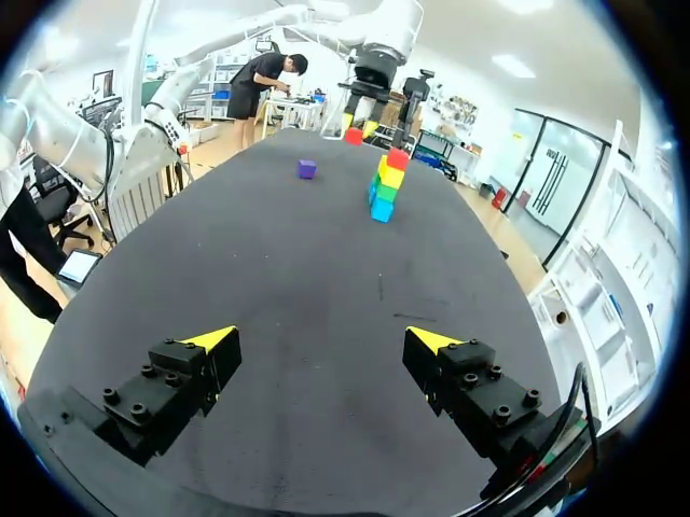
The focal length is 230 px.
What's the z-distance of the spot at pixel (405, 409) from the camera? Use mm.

155 mm

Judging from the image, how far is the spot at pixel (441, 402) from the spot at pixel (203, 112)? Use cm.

557.8 cm

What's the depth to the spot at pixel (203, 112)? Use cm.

372.9 cm

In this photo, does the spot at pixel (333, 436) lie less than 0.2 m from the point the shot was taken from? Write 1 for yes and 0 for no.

1

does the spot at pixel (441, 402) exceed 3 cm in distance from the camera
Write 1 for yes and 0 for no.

1

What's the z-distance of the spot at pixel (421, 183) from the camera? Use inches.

24.3 in

